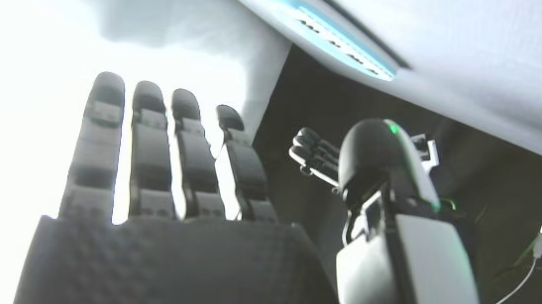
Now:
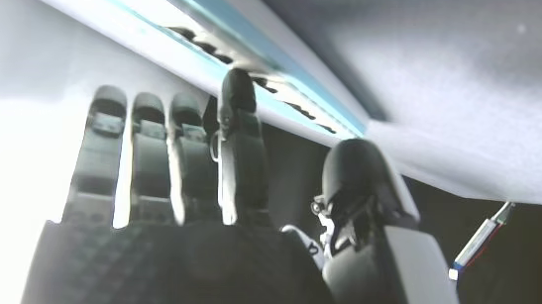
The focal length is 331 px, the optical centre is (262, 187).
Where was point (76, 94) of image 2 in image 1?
[177, 36]
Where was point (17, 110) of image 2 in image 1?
[129, 48]
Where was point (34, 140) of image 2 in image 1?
[140, 77]
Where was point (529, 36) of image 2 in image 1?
out of view
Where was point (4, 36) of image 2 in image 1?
out of view
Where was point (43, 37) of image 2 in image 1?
out of view
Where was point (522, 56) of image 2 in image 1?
out of view
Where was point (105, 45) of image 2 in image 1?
out of view
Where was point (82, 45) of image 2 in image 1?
out of view
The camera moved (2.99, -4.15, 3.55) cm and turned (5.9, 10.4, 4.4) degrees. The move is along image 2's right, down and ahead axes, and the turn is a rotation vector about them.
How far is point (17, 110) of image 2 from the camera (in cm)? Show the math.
In image 1: (129, 48)
Lens distortion: too large to triangulate
Estimated depth ≈ 48.4 cm
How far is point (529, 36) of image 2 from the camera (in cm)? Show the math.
In image 1: out of view, so can't triangulate
Estimated depth ≈ 9.0 cm
